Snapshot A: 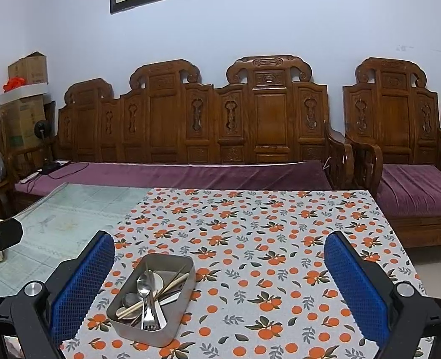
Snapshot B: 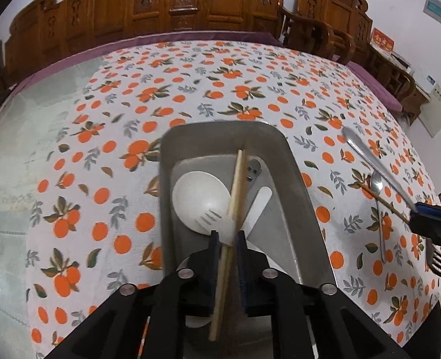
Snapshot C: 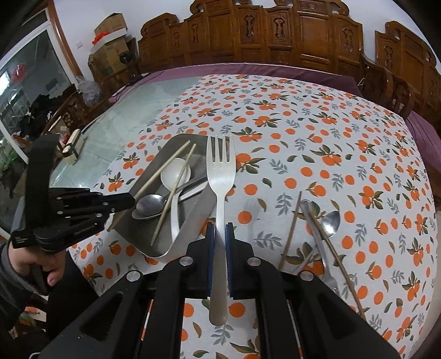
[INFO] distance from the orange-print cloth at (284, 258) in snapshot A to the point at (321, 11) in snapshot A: 1.5 metres
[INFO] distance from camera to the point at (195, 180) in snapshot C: 0.3 metres
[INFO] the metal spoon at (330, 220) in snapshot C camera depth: 0.2 metres
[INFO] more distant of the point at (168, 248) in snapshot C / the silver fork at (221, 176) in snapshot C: The point at (168, 248) in snapshot C
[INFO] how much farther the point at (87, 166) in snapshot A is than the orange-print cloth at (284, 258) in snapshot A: 1.2 metres
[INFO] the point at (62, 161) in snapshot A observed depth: 1.8 metres
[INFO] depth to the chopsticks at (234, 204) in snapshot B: 0.2 metres
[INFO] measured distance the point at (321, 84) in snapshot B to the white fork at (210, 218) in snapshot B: 0.4 metres
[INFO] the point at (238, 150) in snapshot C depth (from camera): 0.3 metres
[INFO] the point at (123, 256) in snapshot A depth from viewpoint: 0.6 metres
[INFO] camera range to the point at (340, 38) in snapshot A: 1.3 metres
